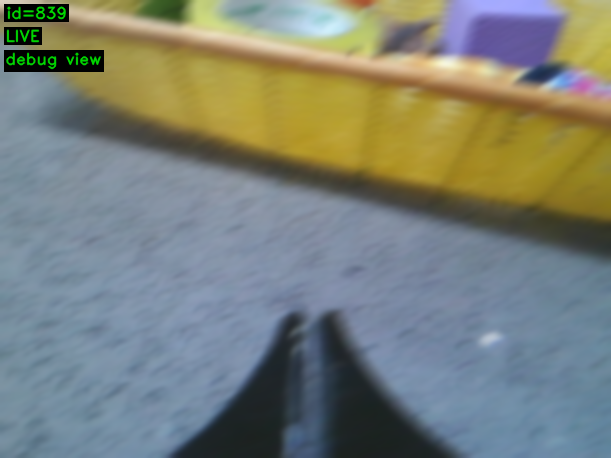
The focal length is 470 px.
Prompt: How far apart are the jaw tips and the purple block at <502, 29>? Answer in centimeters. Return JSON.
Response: {"answer_cm": 27.1}

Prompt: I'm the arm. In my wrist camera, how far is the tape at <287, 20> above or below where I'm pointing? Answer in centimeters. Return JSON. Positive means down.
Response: {"down_cm": -8.5}

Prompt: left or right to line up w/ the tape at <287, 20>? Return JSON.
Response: {"answer": "left"}

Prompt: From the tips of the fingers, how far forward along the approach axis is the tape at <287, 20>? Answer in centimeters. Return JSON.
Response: {"answer_cm": 24.0}

